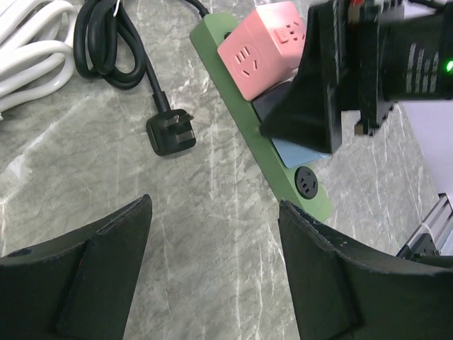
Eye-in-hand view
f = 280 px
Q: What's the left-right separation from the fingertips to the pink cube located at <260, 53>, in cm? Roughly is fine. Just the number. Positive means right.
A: 3
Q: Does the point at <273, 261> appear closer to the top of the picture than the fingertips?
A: Nope
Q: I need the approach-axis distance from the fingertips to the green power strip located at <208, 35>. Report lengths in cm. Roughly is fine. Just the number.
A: 20
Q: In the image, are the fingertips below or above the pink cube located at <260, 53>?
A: Below
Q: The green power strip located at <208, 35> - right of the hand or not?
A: Nope
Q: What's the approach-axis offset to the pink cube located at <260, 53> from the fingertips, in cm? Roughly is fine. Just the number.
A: 15
